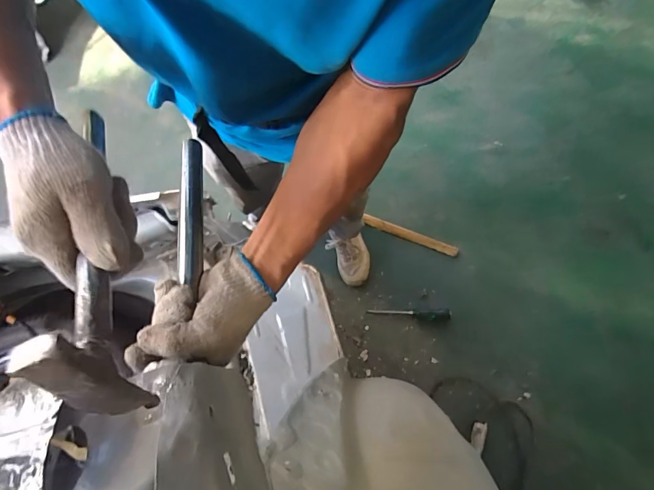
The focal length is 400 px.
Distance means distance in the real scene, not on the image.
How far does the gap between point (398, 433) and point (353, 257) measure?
2.564 ft

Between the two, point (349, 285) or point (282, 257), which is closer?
point (282, 257)

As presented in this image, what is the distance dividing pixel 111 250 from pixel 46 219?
0.162 ft

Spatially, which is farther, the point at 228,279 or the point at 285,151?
the point at 285,151

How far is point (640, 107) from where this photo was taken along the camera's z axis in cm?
152.9

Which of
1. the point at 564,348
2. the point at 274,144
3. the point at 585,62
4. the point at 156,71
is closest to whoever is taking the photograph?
the point at 156,71

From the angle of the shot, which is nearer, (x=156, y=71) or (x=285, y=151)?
(x=156, y=71)

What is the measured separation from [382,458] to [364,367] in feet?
2.497

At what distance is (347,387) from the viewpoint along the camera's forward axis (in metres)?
0.655

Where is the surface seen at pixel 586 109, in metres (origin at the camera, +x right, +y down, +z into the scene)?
(0.949, -0.497, 1.469)

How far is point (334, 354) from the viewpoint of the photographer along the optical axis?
0.833 m

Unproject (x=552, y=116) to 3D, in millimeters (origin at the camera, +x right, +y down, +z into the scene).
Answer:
(834, -476, 1486)

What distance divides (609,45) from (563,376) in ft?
4.374

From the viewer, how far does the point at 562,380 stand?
1.244 metres

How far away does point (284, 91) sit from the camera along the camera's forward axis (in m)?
0.423

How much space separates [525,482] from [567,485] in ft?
0.425

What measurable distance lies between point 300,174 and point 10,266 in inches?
27.68

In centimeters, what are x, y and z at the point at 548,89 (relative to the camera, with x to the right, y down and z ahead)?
(84.6, -59.3, 153.5)

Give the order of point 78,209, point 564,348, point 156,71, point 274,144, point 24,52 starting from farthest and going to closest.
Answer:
point 564,348, point 274,144, point 156,71, point 24,52, point 78,209

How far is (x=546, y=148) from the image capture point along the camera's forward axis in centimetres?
148.0

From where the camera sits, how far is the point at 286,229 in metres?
0.398

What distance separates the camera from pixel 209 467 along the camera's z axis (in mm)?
286

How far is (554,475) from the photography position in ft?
3.843
